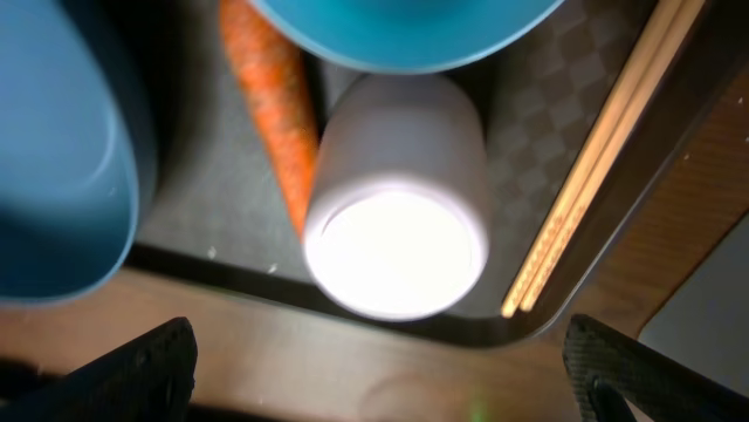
Prompt: Pushing the blue bowl @ <76, 136> from its left side in the image, would it travel toward the edge or the middle of the photo?
(1) the middle
(2) the edge
Response: (1)

Prompt: Suppose the blue bowl @ <76, 136> gets nudged to the left in the picture; would it end up more centred?
(1) yes
(2) no
Response: (2)

Prompt: To put a marker next to the light-blue cup @ <376, 35> on the side nearest the carrot @ <263, 56>, should it go on the right or left of the light-blue cup @ <376, 35> in the photo?
(1) right
(2) left
Response: (2)

Prompt: Suppose the robot spins its wrist half a turn around the camera's viewing axis. Would the carrot @ <263, 56> then appear right or left of the light-blue cup @ <376, 35>?
(1) left
(2) right
Response: (2)

